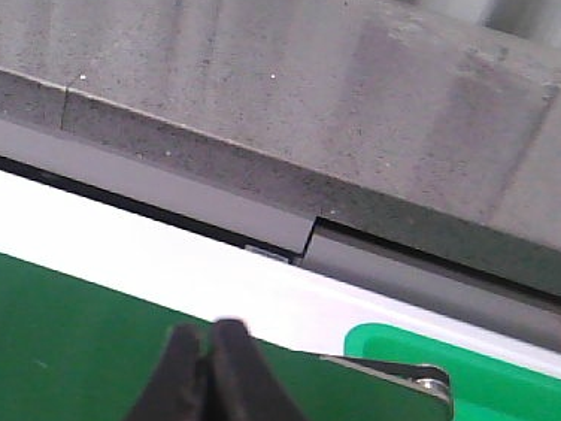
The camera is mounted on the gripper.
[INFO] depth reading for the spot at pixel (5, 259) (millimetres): 418
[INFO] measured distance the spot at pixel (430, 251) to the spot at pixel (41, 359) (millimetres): 324
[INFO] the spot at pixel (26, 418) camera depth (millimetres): 339
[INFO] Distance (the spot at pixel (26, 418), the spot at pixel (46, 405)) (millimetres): 12
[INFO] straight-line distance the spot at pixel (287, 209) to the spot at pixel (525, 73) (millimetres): 467
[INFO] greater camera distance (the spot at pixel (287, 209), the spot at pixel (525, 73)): spot at pixel (525, 73)
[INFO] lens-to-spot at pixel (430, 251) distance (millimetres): 584
